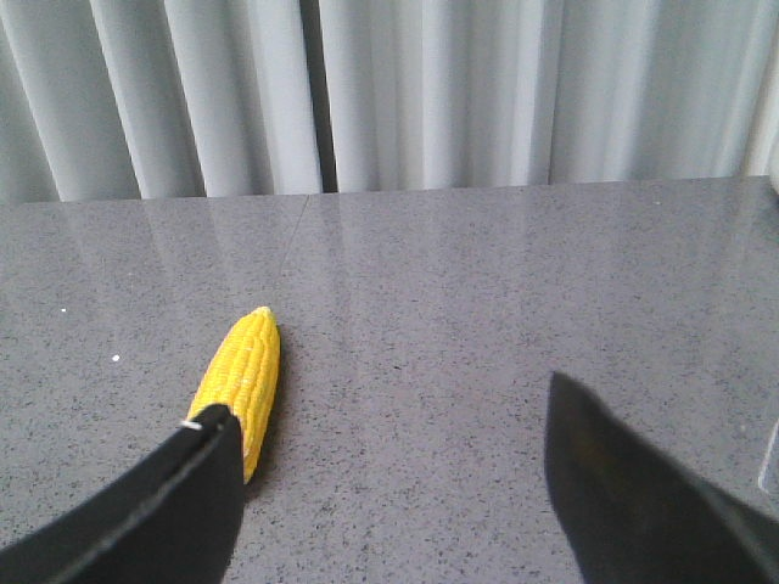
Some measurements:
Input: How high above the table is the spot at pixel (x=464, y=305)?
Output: 0mm
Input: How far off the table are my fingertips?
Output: 210mm
